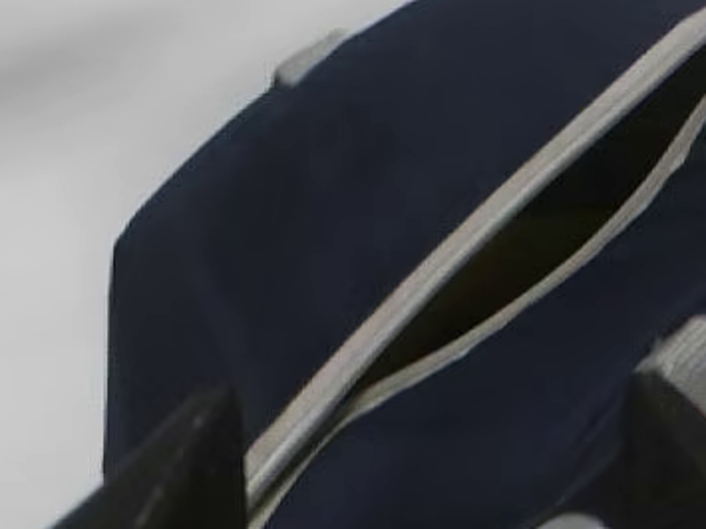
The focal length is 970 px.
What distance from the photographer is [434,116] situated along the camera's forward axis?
0.715ft

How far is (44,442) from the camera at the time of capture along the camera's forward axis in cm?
40.4

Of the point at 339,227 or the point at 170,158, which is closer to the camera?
the point at 339,227

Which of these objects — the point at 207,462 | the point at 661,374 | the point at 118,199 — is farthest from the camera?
the point at 118,199

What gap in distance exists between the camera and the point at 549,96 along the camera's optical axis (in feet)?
0.727

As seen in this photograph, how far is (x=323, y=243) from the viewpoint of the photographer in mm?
208

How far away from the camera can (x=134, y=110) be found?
0.541 meters

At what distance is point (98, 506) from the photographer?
9.2 cm

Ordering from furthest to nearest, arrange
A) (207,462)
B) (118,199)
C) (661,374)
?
(118,199) > (661,374) > (207,462)

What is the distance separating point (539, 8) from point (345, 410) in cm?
11.1

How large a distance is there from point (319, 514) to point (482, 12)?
0.407 ft

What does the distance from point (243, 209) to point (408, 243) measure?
0.035m

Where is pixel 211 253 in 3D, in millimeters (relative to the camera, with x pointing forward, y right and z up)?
(205, -29, 2)

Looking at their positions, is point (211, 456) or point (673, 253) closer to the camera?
point (211, 456)

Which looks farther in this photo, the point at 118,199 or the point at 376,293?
the point at 118,199

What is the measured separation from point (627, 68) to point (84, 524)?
0.176 m

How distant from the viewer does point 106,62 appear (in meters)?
0.569

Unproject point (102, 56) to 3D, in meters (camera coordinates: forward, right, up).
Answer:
(0.573, -0.142, 0.119)

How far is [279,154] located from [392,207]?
0.027 meters

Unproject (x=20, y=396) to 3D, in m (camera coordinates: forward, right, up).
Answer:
(0.418, -0.135, -0.054)

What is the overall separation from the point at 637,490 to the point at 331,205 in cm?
11.5

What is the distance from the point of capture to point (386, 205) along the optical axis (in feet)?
0.687

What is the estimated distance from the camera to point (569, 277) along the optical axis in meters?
0.211
